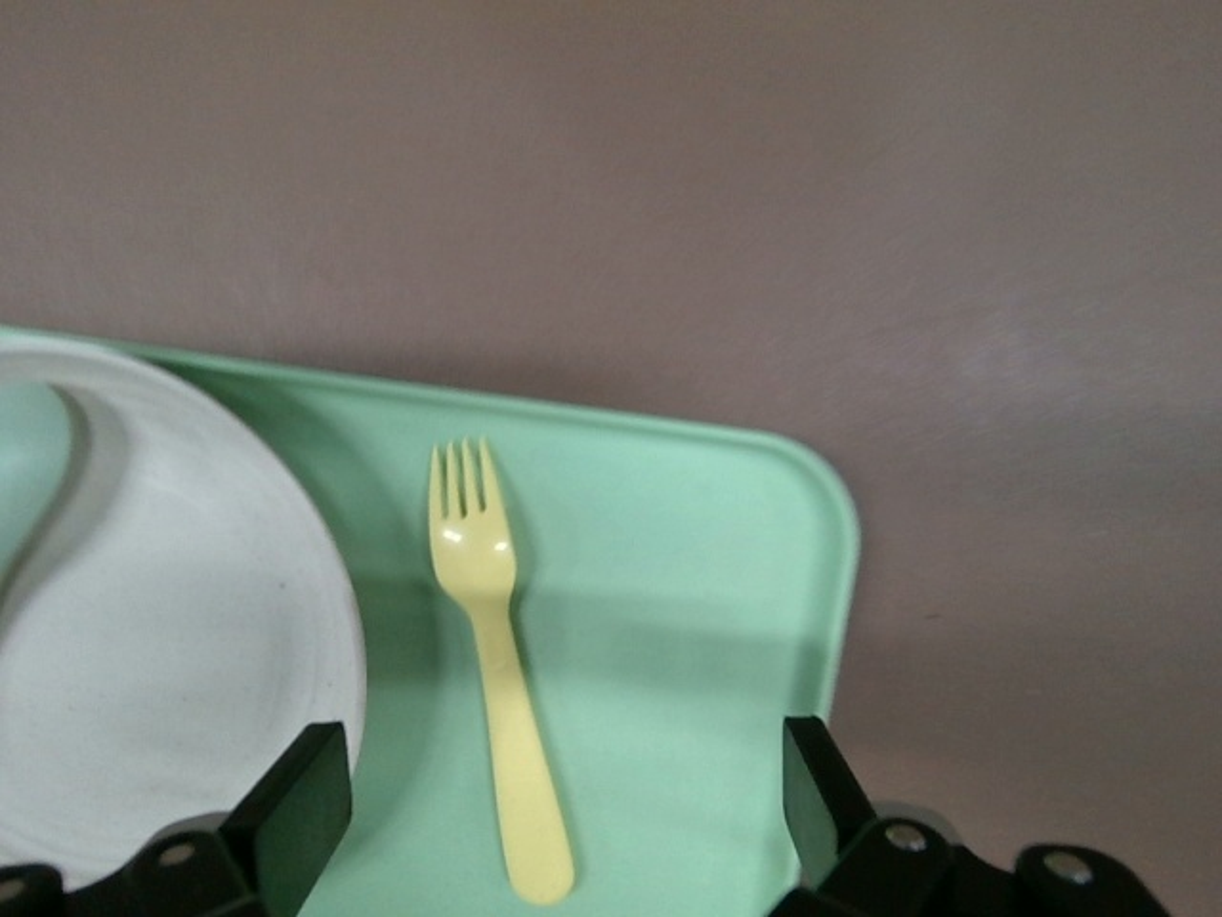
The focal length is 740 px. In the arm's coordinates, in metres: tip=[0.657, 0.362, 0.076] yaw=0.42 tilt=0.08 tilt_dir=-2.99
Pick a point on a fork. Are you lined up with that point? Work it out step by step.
Fork: pixel (468, 526)
Where the gripper would land: (599, 623)
Gap right in the picture ~ -0.040 m
Gap up in the picture ~ 0.033 m
Picture right, in the arm's axes = (cos(yaw), sin(yaw)) = (cos(0.42), sin(0.42)) = (0.913, 0.408)
Picture up, in the arm's axes = (-sin(yaw), cos(yaw)) = (-0.408, 0.913)
Move = gap right * picture right + gap up * picture up = -0.040 * (0.913, 0.408) + 0.033 * (-0.408, 0.913) = (-0.050, 0.014) m
Target = tip + move = (0.657, 0.362) + (-0.050, 0.014) = (0.607, 0.376) m
Distance to move = sqrt((-0.050)**2 + 0.014**2) = 0.052 m
Lined up (within 0.02 m)? 0.052 >= 0.02, so no
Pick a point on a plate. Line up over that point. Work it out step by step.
Plate: pixel (180, 621)
Where the gripper would land: (599, 623)
Gap right in the picture ~ -0.140 m
Gap up in the picture ~ 0.000 m
Picture right, in the arm's axes = (cos(yaw), sin(yaw)) = (cos(0.42), sin(0.42)) = (0.913, 0.408)
Picture up, in the arm's axes = (-sin(yaw), cos(yaw)) = (-0.408, 0.913)
Move = gap right * picture right + gap up * picture up = -0.140 * (0.913, 0.408) + 0.000 * (-0.408, 0.913) = (-0.128, -0.057) m
Target = tip + move = (0.657, 0.362) + (-0.128, -0.057) = (0.529, 0.305) m
Distance to move = sqrt((-0.128)**2 + (-0.057)**2) = 0.140 m
Lined up before moving (within 0.02 m)? 0.140 >= 0.02, so no
